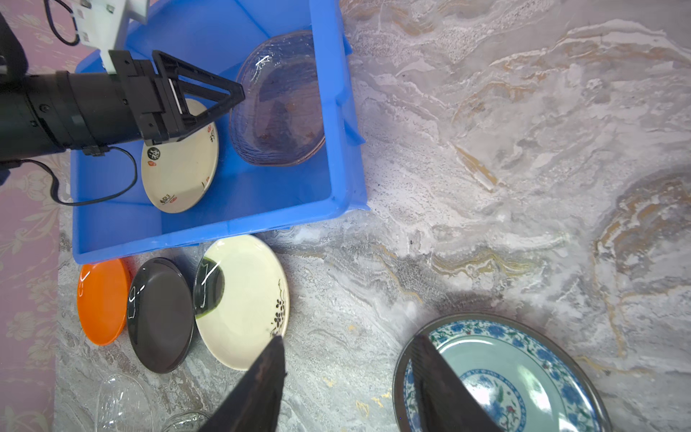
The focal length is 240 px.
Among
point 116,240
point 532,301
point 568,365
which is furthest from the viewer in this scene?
point 116,240

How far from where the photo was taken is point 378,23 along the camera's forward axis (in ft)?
0.877

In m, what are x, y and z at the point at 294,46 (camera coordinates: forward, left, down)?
(0.266, 0.056, -0.169)

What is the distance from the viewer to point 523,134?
210mm

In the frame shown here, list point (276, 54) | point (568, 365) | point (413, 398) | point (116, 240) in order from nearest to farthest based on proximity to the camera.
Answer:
1. point (568, 365)
2. point (413, 398)
3. point (276, 54)
4. point (116, 240)

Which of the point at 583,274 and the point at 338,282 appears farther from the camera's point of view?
the point at 338,282

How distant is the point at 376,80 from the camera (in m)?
0.264

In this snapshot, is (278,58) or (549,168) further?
(278,58)

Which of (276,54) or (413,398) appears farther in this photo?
(276,54)

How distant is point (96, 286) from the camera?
1.385ft

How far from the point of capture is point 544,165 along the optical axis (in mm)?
203

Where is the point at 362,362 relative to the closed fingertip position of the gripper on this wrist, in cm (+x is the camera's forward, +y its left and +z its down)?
(15.6, -1.7, 9.5)

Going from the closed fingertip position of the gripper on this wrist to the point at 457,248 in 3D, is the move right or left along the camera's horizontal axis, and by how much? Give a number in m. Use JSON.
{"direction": "right", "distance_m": 0.103}

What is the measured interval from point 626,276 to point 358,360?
0.232m

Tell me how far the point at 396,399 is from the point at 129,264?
1.515 feet

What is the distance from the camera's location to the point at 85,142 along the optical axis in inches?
8.18

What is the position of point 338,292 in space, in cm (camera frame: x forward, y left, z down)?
(26.6, 0.8, 8.2)

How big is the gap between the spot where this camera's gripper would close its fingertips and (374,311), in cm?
16.4

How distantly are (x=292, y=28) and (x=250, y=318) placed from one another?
0.337m

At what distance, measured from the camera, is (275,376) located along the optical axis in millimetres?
84

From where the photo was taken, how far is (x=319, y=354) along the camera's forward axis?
0.270m

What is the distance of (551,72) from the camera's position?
0.674ft

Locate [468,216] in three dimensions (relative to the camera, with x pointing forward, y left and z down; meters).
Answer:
(0.222, -0.113, 0.004)

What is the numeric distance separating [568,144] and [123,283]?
60.7cm

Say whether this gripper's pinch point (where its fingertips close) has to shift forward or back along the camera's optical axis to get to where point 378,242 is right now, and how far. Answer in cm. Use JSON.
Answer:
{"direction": "forward", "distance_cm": 15.8}

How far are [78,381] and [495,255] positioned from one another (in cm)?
71.5

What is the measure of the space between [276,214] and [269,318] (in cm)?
16.5
